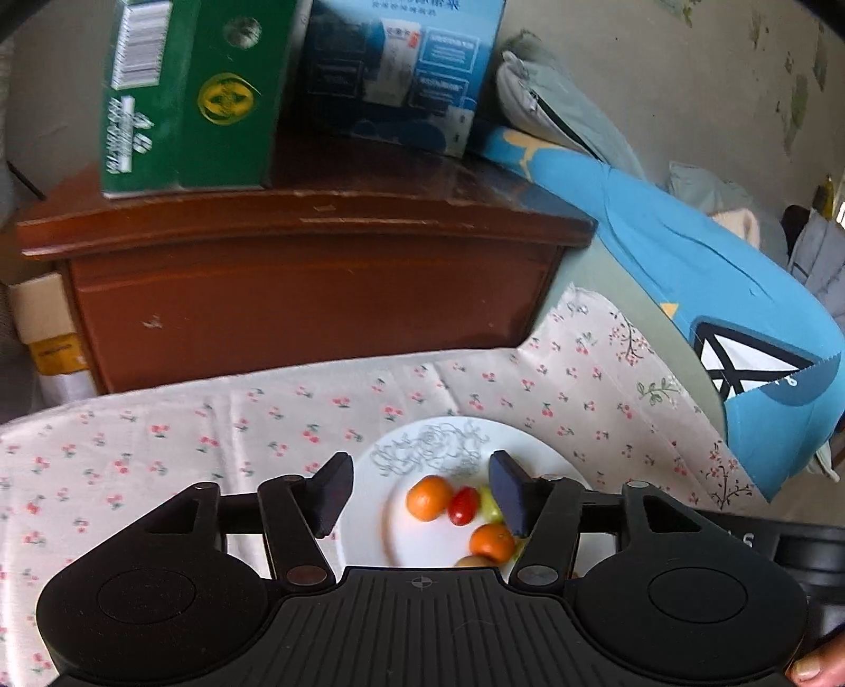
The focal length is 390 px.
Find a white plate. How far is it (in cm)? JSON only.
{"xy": [376, 532], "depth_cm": 23.8}
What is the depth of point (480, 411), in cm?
35.8
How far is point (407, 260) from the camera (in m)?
0.311
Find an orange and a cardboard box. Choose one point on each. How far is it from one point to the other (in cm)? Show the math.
Orange: pixel (429, 497), depth: about 24.3 cm
Cardboard box: pixel (388, 70), depth: about 38.3 cm
Gap in the image plane: about 44.7 cm
Depth gap = 38.3 - 24.3 = 14.0 cm
Distance = sqrt(gap in the image plane^2 + depth gap^2) = sqrt(44.7^2 + 14.0^2) = 46.8 cm
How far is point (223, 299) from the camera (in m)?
0.262
